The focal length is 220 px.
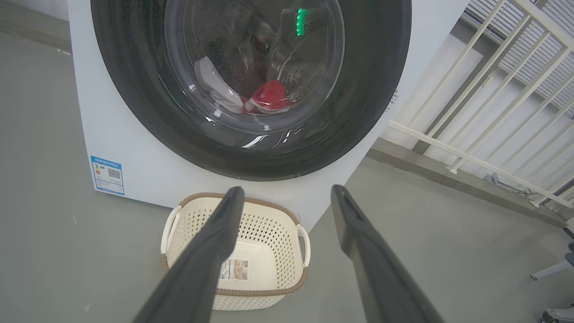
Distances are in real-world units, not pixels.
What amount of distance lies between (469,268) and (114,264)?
1258mm

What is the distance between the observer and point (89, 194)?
19.74 inches

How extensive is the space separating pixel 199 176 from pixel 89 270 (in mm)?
271

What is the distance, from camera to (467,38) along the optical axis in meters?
1.111

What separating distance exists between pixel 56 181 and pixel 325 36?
0.670m

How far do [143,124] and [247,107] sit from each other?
0.631 feet

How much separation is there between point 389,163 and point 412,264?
2.347ft

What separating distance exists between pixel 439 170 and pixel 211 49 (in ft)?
5.225

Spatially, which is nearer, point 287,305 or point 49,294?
point 49,294

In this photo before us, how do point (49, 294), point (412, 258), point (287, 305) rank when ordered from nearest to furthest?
point (49, 294), point (287, 305), point (412, 258)

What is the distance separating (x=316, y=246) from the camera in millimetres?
674

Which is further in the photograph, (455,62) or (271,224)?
(455,62)

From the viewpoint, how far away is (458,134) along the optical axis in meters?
1.382

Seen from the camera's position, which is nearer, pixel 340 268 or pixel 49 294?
pixel 49 294

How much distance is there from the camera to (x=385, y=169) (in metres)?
1.301

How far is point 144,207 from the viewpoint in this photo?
537 mm

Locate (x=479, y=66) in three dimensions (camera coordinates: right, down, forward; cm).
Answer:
(108.4, -59.9, 118.8)

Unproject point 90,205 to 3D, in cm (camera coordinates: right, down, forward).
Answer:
(-45.4, 7.6, 48.4)

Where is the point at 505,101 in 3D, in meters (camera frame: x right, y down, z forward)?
(1.336, -0.434, 1.280)

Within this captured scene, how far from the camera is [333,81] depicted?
0.391 m

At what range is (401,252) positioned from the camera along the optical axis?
0.819m

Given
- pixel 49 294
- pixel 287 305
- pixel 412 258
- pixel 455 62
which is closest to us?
pixel 49 294

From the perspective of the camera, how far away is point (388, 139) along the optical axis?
4.836 ft
